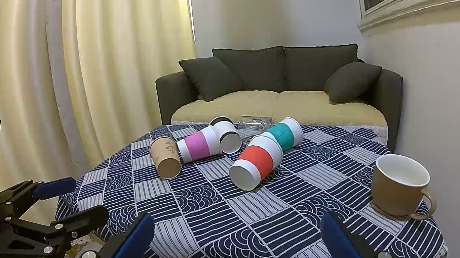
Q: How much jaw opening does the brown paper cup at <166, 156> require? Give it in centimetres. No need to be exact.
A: roughly 6 cm
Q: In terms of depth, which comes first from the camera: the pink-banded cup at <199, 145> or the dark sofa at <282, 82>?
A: the pink-banded cup
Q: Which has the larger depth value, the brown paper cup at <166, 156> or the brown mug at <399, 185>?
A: The brown paper cup.
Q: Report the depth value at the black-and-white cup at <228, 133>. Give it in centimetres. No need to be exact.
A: 48 cm from the camera.
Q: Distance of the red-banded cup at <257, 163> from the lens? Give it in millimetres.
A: The depth is 345 mm.
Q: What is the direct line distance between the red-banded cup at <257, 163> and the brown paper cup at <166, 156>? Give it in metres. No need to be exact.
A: Close to 0.19 m.
